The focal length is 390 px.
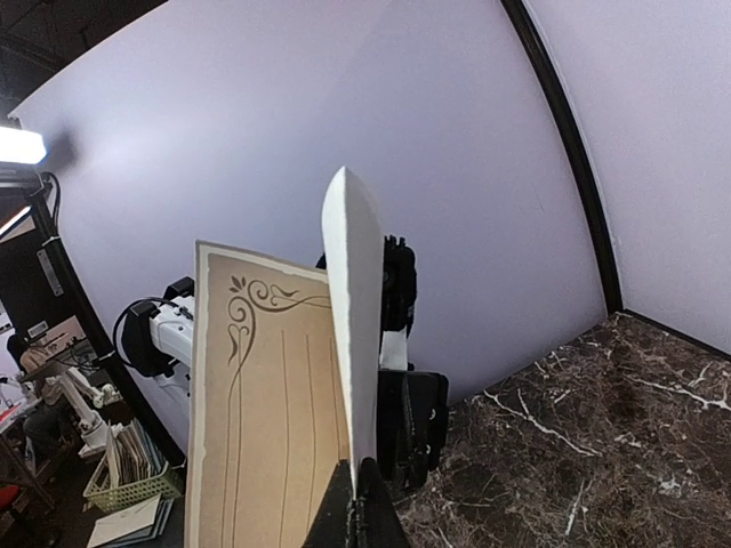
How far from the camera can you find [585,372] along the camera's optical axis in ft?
1.964

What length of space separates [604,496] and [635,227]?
19.33 inches

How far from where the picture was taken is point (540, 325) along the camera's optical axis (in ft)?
2.451

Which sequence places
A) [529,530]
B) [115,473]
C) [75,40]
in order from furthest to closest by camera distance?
1. [75,40]
2. [115,473]
3. [529,530]

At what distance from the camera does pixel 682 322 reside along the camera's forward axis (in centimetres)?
54.8

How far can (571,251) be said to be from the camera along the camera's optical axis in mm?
728

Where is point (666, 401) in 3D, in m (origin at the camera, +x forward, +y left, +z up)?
(0.436, -0.466, -0.189)

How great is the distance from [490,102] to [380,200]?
0.285 meters

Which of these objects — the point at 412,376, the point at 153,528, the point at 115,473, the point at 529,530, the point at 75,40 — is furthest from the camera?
the point at 75,40

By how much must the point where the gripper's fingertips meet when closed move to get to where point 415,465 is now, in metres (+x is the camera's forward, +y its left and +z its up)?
(0.061, -0.026, -0.031)

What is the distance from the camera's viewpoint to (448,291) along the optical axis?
2.336ft

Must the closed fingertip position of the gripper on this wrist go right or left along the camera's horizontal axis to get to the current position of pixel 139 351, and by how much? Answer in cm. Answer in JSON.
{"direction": "left", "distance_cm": 26.2}

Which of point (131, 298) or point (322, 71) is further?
point (131, 298)

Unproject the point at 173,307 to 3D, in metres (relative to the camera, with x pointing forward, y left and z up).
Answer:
(0.416, 0.208, -0.038)

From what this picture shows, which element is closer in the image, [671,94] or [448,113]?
[671,94]

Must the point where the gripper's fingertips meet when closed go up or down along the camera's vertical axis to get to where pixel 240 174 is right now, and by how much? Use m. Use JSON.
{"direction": "up", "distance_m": 0.224}

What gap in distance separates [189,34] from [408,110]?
0.423 meters

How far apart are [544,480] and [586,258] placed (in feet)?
1.603

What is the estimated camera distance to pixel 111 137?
59.4 centimetres

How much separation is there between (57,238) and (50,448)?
328.1 centimetres

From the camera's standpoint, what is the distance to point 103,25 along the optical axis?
238.0cm

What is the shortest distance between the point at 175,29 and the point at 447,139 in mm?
541

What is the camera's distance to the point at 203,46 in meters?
0.579

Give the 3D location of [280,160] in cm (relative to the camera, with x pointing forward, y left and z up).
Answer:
(63.8, 12.6, 19.4)

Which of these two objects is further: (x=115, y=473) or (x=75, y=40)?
(x=75, y=40)

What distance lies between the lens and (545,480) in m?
0.441

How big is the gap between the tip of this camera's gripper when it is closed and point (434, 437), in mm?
152
